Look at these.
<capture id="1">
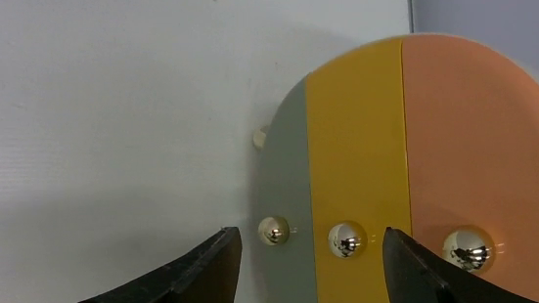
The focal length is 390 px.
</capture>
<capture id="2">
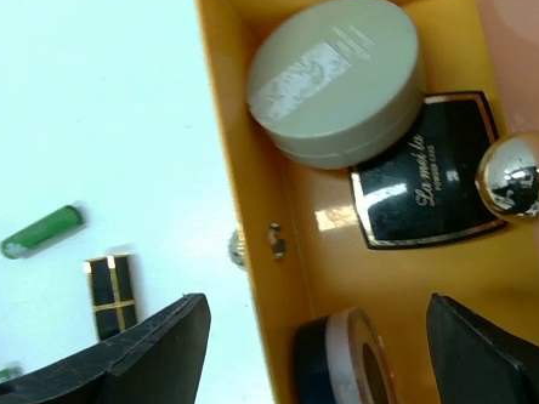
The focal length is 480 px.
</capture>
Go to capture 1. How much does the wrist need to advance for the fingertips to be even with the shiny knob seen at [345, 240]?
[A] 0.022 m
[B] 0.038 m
B
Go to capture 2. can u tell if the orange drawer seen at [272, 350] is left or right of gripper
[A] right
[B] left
B
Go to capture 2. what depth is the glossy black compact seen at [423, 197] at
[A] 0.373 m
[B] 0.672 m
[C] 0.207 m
C
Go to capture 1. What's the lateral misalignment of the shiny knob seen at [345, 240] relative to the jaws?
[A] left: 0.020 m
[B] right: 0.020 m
B
